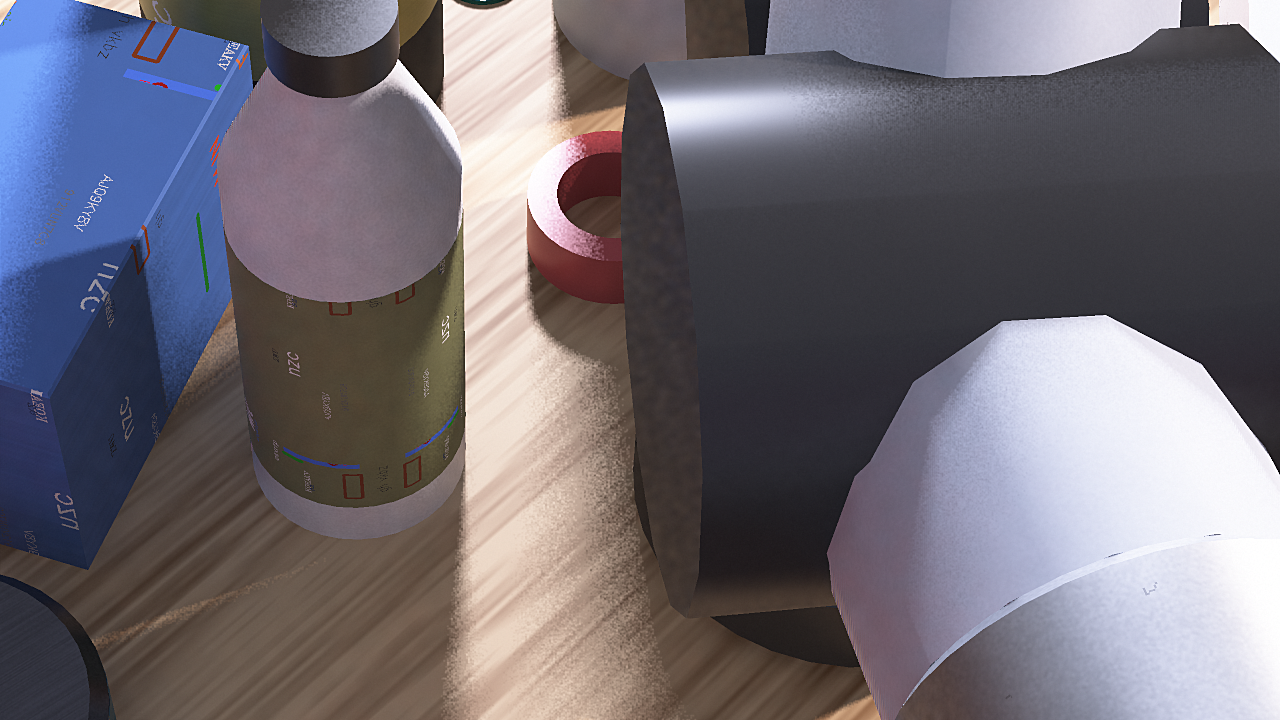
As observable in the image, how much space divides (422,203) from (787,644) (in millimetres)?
153

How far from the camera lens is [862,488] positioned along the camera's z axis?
1.225 feet

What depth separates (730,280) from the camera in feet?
1.210

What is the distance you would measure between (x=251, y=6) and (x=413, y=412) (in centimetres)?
13.1

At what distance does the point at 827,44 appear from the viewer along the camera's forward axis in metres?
0.404

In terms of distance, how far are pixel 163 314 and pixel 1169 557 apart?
38.9 cm

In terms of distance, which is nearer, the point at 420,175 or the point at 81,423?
the point at 420,175

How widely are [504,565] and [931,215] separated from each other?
12.85 inches

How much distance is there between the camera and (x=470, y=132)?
2.537 ft

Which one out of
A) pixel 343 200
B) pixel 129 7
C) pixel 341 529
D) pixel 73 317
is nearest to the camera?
pixel 343 200

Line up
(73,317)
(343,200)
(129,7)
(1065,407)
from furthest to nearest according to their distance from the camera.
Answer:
(129,7), (73,317), (343,200), (1065,407)

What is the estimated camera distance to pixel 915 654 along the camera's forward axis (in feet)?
1.179

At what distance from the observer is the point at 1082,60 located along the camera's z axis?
395mm

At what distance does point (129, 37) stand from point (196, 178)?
44 millimetres

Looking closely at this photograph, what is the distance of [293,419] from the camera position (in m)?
0.647

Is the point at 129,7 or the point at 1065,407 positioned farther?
the point at 129,7

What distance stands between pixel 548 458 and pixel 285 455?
0.077 metres

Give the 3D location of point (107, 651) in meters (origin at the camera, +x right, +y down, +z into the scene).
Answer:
(-0.135, 0.074, 0.661)

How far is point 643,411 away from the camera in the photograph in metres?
0.436

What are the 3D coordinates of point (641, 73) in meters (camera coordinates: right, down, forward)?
(0.000, -0.044, 0.404)

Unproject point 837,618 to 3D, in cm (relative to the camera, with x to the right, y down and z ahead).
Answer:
(4.9, 6.4, 64.6)

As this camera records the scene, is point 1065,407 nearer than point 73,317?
Yes

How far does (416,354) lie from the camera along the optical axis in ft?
2.071
